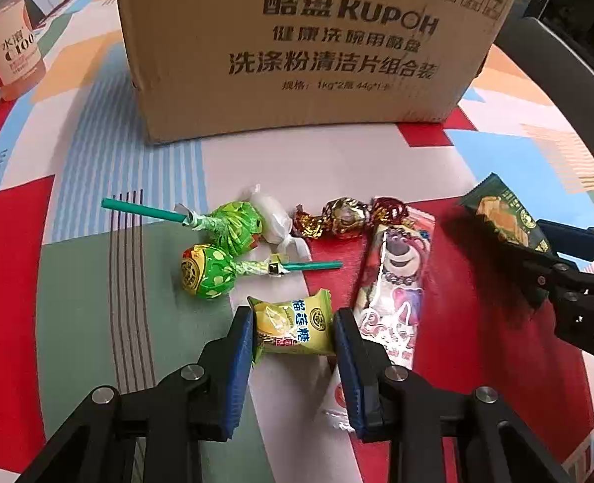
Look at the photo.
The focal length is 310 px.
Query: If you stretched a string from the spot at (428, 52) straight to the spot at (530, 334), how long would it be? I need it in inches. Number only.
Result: 7.5
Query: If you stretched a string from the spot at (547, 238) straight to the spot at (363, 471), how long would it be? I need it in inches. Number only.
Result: 7.0
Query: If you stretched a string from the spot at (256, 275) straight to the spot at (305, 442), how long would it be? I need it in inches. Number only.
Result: 3.2
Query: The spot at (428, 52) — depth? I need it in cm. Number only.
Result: 15.1
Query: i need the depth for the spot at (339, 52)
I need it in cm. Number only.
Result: 14.5
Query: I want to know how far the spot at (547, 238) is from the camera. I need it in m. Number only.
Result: 0.152
